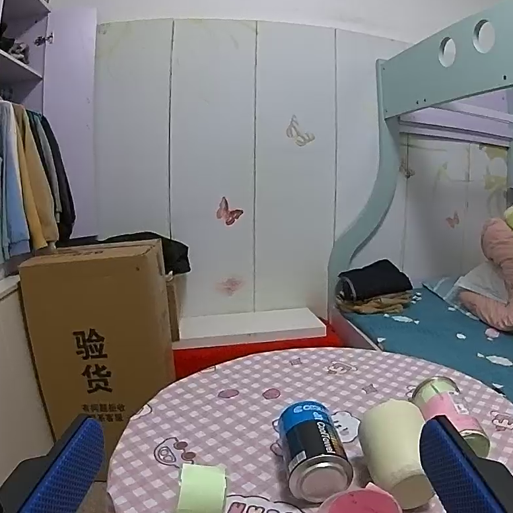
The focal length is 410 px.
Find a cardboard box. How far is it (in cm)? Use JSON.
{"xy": [94, 304], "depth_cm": 114.7}
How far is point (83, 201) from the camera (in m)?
1.651
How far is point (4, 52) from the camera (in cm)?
102.3
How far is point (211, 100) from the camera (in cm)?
168.4
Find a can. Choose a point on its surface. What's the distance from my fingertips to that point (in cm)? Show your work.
Where the fingertips would meet: pixel (261, 409), depth: about 13.1 cm
Can: pixel (314, 456), depth: about 36.2 cm
Ahead = object depth - fingertip depth = 36.2 - 13.1 = 23.1 cm
Right of the fingertips: about 5.0 cm
Down from the fingertips: about 10.9 cm
Straight-line distance = sqrt(ahead^2 + right^2 + down^2) = sqrt(23.1^2 + 5.0^2 + 10.9^2) = 26.0 cm
